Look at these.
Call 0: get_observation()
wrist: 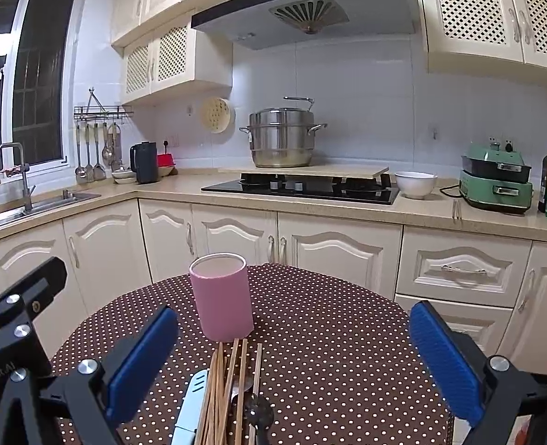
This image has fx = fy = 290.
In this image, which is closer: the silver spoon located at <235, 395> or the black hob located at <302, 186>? the silver spoon
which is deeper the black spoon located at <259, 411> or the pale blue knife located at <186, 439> the black spoon
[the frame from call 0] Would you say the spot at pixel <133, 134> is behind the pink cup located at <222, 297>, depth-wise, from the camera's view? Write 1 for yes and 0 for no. 1
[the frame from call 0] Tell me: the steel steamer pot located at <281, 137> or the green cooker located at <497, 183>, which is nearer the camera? the green cooker
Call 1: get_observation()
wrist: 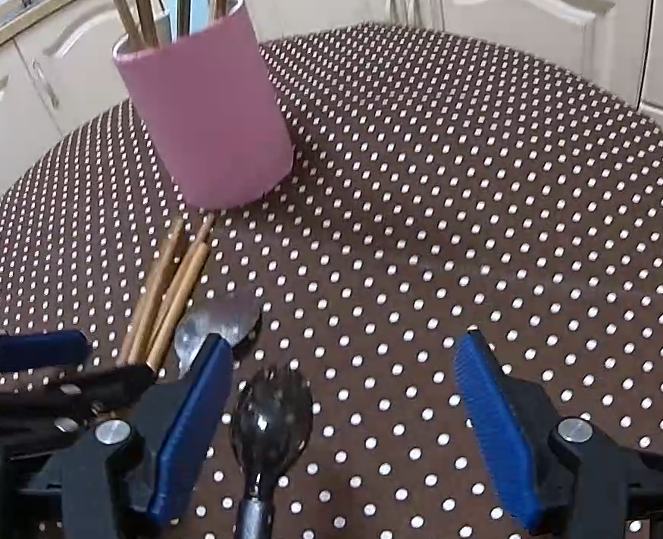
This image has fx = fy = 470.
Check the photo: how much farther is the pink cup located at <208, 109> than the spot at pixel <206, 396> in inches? 5.0 in
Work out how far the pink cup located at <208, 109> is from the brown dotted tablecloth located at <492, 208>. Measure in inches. 6.2 in
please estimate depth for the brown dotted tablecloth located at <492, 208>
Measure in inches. 9.3 in
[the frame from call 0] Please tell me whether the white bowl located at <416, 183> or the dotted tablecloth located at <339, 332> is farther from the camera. the white bowl
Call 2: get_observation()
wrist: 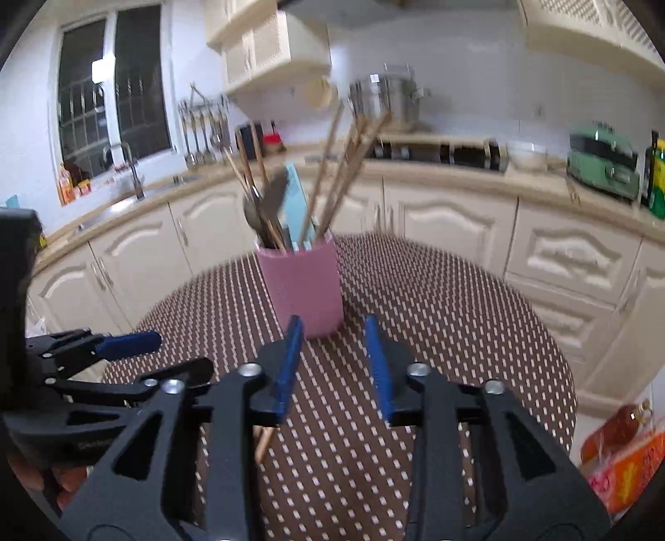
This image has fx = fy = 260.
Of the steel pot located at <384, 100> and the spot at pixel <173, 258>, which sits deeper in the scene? the spot at pixel <173, 258>
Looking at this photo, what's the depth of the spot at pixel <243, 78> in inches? 51.4 in
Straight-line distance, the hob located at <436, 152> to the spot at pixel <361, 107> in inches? 13.5 in
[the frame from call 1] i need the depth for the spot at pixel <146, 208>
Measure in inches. 11.8 in
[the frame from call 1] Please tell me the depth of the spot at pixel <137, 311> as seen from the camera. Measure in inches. 8.9 in
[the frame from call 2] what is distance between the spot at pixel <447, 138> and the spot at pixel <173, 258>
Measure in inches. 49.2 in
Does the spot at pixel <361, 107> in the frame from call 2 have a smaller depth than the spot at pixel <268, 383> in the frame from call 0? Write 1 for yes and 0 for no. 0
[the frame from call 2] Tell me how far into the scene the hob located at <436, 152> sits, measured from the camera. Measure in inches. 32.9 in
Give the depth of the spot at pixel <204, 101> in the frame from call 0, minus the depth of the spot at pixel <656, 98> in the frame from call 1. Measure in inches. 46.7 in
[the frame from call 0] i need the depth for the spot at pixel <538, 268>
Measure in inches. 21.6 in
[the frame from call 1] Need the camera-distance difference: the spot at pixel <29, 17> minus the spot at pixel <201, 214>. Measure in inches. 22.6 in
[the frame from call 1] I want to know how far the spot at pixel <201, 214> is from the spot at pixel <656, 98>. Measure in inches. 24.6 in
